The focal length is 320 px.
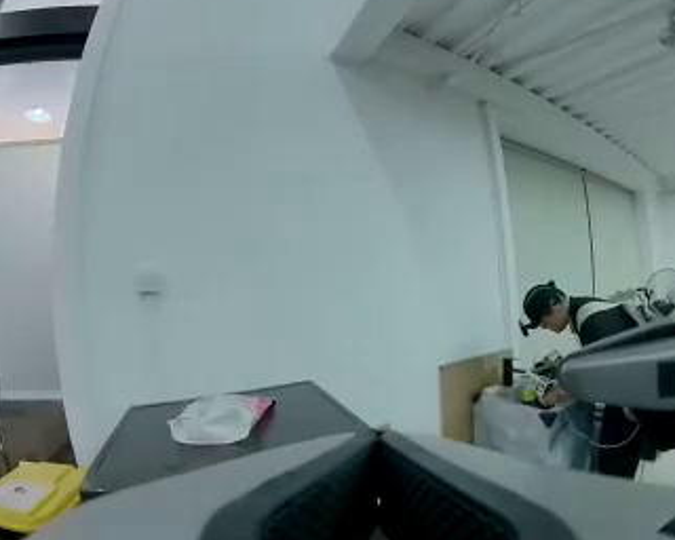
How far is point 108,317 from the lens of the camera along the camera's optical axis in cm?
108.3

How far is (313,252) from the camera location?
1.405m

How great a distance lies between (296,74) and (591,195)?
128.46 inches

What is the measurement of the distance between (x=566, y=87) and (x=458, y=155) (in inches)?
50.49

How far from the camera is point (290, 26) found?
1.442 metres

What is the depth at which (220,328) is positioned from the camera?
1237 mm

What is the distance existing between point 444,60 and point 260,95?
1.197 meters

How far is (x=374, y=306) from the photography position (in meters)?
1.498

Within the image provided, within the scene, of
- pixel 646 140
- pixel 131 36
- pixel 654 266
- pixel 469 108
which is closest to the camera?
pixel 131 36

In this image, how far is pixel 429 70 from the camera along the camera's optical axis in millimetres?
1693

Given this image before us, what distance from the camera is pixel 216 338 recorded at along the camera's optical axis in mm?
1227

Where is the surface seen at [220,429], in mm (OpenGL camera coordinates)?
(-259, -345, -634)

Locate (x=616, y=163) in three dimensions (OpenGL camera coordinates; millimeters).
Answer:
(3228, 1269, -2801)

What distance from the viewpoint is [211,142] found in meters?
1.274

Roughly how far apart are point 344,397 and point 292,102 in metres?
1.417

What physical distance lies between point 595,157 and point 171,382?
159.02 inches

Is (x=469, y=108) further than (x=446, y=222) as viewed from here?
Yes

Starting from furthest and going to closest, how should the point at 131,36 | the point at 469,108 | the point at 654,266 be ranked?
the point at 654,266
the point at 469,108
the point at 131,36

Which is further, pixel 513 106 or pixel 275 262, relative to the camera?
pixel 513 106

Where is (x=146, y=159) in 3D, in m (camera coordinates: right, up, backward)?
(-0.787, 0.452, -1.176)

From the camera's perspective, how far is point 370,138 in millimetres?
1567

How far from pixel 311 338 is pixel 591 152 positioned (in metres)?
3.356

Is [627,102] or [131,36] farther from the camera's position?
[627,102]
